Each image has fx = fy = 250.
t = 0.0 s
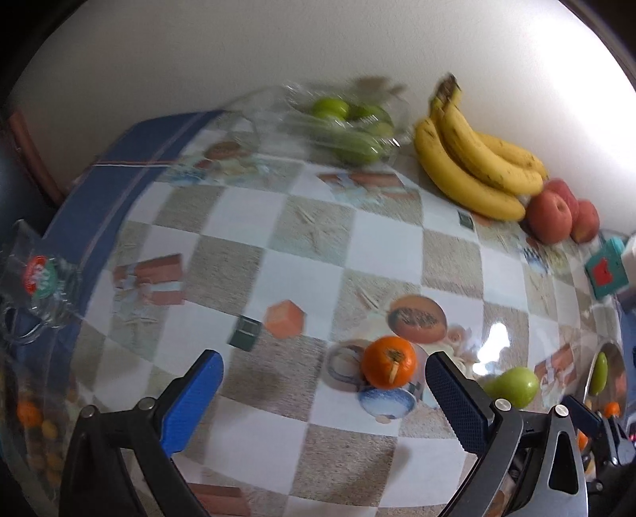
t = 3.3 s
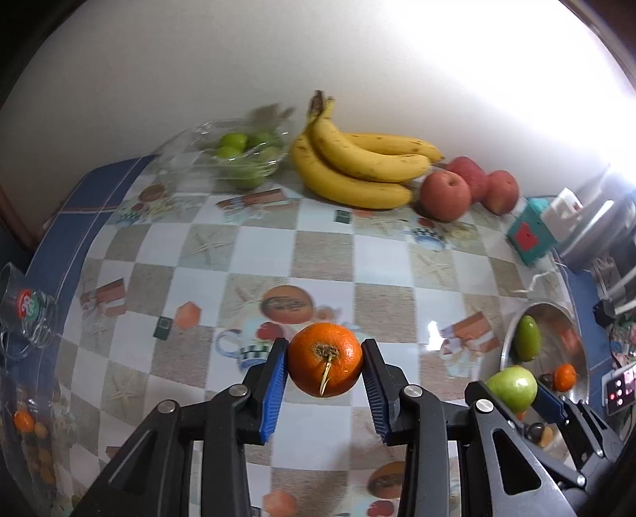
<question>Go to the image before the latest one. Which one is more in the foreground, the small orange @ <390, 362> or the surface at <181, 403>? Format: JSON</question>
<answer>{"result": "surface at <181, 403>"}</answer>
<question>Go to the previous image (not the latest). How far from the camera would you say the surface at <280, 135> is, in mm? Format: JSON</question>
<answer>{"result_mm": 252}</answer>
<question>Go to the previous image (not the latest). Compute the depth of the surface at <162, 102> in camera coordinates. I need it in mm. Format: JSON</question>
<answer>{"result_mm": 306}</answer>
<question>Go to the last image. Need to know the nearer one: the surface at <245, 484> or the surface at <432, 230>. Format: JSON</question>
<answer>{"result": "surface at <245, 484>"}</answer>
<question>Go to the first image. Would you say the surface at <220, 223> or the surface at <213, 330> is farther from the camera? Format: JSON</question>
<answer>{"result": "surface at <220, 223>"}</answer>
